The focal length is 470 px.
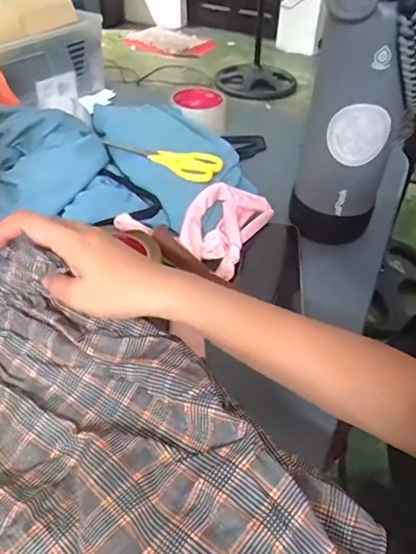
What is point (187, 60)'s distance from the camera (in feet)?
8.69

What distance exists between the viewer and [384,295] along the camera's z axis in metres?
1.40

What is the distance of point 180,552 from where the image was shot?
9.01 inches

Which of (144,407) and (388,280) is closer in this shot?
(144,407)

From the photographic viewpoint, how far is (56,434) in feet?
1.04

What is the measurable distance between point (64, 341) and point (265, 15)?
8.206ft

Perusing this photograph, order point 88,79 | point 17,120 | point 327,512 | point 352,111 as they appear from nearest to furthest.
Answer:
point 327,512 < point 352,111 < point 17,120 < point 88,79

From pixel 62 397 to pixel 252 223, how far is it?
0.906ft

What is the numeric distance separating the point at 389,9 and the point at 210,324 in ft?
0.93

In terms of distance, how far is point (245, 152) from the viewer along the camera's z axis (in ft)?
2.26

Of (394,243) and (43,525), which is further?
(394,243)

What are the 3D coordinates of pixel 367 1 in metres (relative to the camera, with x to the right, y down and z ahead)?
(0.124, -0.213, 0.370)

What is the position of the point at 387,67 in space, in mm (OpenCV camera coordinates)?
(151, -174, 396)

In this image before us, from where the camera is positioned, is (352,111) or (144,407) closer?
(144,407)

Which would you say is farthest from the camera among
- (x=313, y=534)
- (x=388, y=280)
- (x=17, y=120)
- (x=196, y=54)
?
(x=196, y=54)

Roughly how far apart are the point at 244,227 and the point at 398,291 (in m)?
1.06

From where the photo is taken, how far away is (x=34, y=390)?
343mm

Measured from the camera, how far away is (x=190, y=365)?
31.1 cm

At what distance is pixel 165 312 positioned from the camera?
326 mm

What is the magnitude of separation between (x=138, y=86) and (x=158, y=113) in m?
2.10

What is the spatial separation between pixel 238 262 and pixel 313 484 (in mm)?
241

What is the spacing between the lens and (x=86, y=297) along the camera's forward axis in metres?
0.32

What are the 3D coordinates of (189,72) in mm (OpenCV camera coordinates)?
(-103, -1139, 2667)
